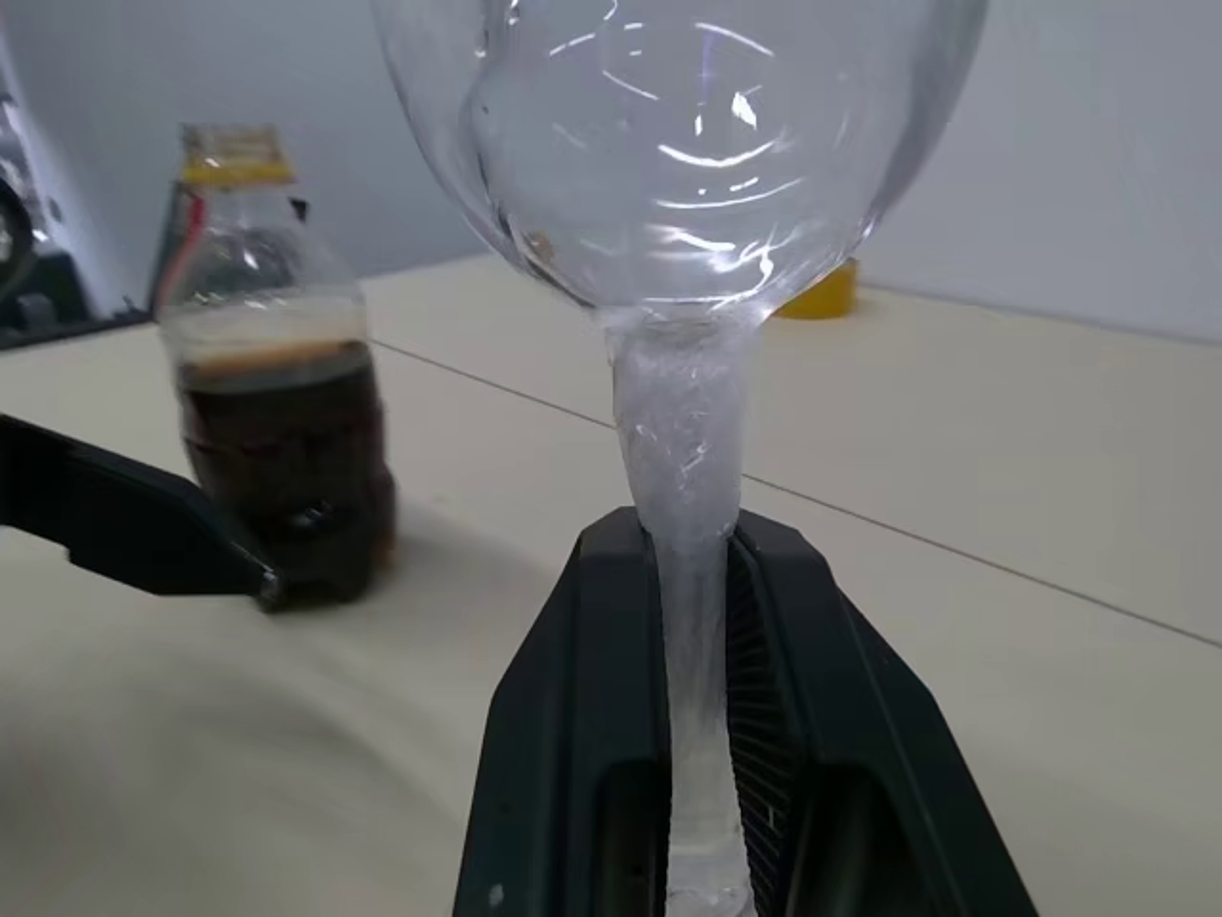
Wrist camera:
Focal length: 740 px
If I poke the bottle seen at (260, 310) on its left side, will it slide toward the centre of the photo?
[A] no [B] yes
[B]

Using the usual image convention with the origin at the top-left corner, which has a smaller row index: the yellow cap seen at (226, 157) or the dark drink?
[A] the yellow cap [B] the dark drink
[A]

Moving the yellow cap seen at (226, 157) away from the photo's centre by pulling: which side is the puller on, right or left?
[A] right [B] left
[B]

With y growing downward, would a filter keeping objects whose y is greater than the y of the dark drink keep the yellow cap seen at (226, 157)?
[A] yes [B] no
[B]

